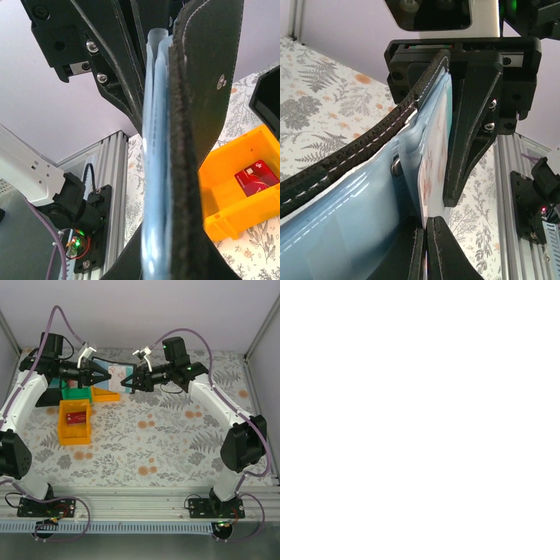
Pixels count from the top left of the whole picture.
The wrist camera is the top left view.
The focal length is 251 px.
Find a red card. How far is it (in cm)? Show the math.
Position in the image: (257, 176)
Endpoints: (241, 187), (270, 170)
Apparent size = √((270 − 241)² + (187 − 170)²) = 34 px
Physical size ≈ 5.4 cm
Depth = focal length × physical size ÷ apparent size = 251 × 5.4 ÷ 34 = 39.9 cm
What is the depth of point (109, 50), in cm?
10.6
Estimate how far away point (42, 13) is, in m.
0.128
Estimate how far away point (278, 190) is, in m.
0.318
